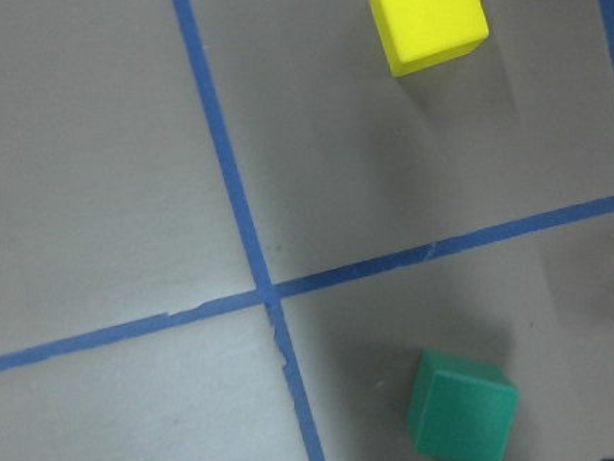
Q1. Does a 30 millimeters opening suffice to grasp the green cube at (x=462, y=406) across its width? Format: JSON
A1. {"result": false}

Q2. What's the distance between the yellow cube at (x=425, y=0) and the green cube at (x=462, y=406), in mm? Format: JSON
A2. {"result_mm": 220}

